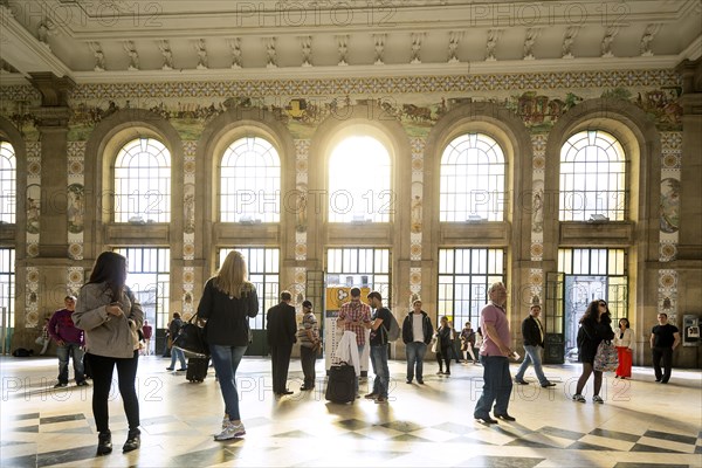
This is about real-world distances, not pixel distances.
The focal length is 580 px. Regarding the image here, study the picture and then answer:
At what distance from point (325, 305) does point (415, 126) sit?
21.0 feet

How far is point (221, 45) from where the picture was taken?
1833cm

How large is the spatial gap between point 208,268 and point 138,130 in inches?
210

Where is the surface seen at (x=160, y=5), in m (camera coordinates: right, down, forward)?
(-5.57, -6.70, 16.86)

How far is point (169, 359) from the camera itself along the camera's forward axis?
54.1 ft

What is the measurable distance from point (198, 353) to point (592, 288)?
14.9 meters

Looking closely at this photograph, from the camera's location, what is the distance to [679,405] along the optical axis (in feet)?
33.3

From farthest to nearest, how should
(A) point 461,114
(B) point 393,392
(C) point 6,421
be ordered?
1. (A) point 461,114
2. (B) point 393,392
3. (C) point 6,421

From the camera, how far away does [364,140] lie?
1920 cm

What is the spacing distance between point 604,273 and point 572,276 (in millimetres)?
1004

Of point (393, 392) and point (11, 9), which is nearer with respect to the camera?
point (393, 392)

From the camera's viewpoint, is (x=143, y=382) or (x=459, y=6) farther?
(x=459, y=6)

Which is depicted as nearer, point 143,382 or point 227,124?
point 143,382

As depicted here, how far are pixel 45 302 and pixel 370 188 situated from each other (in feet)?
36.7

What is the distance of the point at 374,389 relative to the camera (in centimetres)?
1003

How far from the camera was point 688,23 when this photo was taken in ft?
54.0

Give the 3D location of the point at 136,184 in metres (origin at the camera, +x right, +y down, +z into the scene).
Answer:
(-7.32, -1.70, 19.64)

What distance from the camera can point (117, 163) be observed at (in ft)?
64.8

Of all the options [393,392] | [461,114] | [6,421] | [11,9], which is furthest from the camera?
[461,114]

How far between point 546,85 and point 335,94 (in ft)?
21.7

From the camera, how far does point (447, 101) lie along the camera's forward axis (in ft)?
59.7

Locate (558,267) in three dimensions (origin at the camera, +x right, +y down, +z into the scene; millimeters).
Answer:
(6542, 1050, 18141)

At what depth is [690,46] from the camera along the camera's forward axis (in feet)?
53.5
